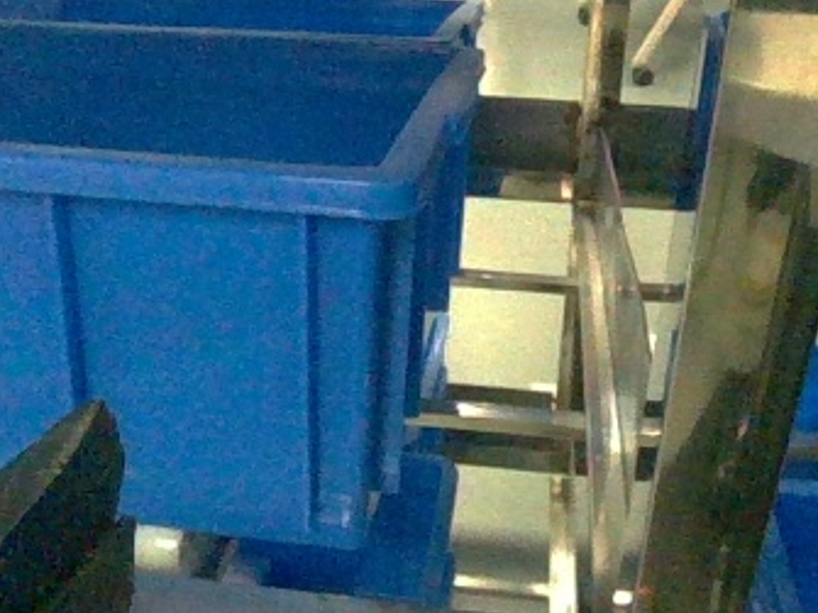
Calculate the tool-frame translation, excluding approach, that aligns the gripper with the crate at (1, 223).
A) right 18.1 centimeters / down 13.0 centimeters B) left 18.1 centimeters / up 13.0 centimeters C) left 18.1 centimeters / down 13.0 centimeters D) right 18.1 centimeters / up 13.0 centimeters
C) left 18.1 centimeters / down 13.0 centimeters
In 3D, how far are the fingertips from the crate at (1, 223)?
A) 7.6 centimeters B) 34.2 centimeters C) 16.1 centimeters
B) 34.2 centimeters
